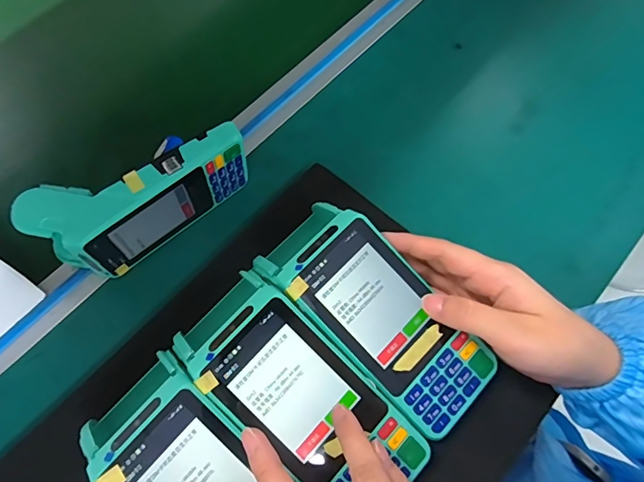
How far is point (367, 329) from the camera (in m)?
0.278
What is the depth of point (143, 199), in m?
0.315
